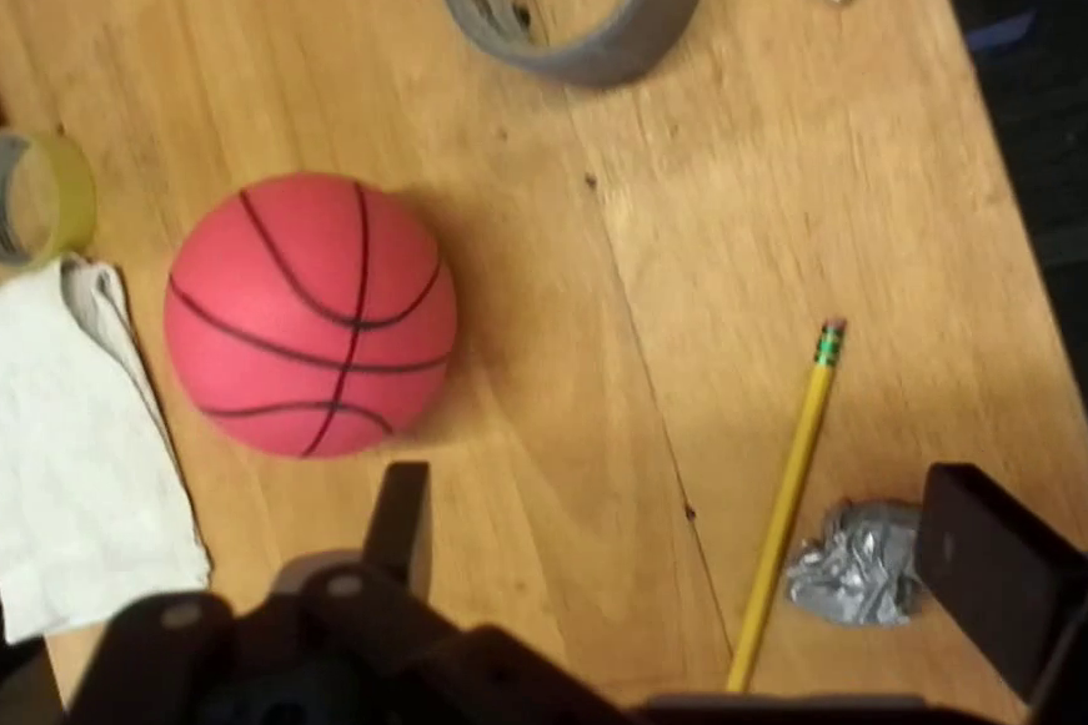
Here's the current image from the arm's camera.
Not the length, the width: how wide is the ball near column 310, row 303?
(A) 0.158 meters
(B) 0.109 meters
B
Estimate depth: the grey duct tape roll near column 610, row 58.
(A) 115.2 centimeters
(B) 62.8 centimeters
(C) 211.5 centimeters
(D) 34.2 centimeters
D
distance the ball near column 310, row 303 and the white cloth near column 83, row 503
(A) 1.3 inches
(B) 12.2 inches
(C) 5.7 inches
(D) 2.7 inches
B
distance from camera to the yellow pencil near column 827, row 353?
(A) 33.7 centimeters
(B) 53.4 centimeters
A
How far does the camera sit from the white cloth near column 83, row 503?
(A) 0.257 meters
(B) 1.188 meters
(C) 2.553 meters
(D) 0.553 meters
D
